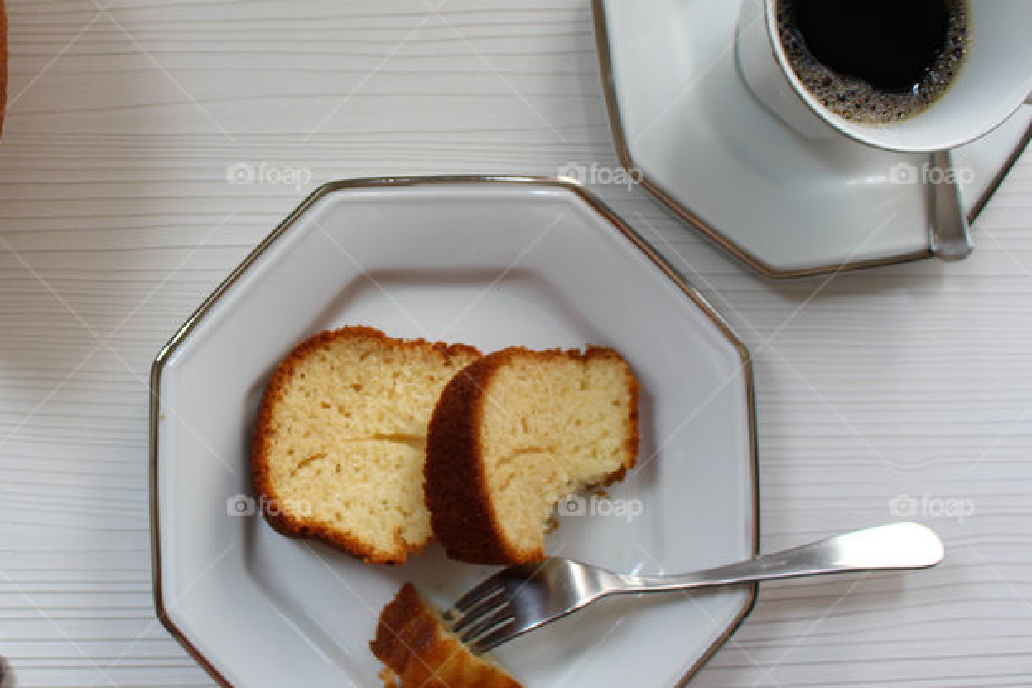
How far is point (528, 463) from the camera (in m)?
0.681
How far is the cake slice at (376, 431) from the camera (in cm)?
68.8
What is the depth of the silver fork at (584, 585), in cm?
68.5
